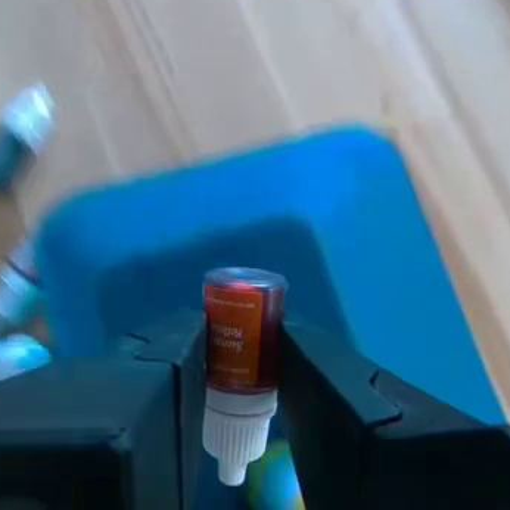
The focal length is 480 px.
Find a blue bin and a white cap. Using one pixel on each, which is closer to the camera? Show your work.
Blue bin: pixel (299, 208), depth ≈ 15.7 cm
White cap: pixel (238, 414), depth ≈ 9.5 cm
Comparison: 9.5 < 15.7
Closer to the camera: white cap
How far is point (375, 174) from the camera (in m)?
0.164
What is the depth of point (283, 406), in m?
0.092
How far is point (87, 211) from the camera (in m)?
0.148
